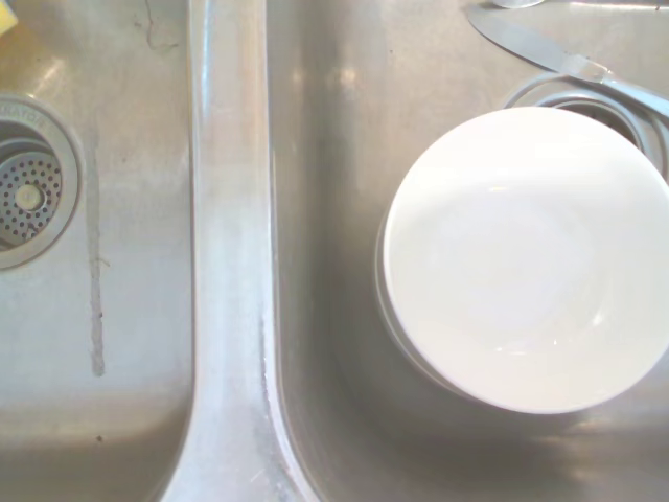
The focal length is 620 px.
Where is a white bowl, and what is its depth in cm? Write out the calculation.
Pixel: (527, 261)
Edge pixels: (524, 107), (524, 412)
Apparent span = 412 − 107 = 305 px
Physical span ≈ 15.7 cm
Depth = focal length × physical span ÷ apparent span = 620 × 15.7 ÷ 305 = 31.9 cm
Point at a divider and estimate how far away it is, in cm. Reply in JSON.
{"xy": [230, 273], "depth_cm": 22.3}
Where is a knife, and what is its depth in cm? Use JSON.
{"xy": [554, 52], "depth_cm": 41.9}
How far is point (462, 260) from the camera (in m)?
0.34
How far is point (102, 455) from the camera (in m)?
0.41
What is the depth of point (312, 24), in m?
0.42
